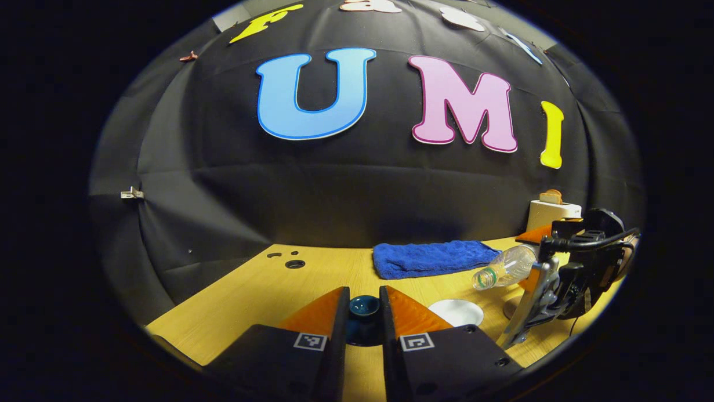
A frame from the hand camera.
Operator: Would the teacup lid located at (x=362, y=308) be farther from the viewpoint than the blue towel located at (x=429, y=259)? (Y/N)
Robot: N
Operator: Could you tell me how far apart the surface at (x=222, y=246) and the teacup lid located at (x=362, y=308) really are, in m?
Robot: 0.625 m
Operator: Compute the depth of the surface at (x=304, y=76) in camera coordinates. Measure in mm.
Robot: 350 mm
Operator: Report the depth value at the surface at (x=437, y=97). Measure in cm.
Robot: 36.3 cm
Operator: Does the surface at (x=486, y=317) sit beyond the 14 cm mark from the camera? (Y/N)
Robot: Y
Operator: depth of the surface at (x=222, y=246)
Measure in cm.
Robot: 50.4 cm
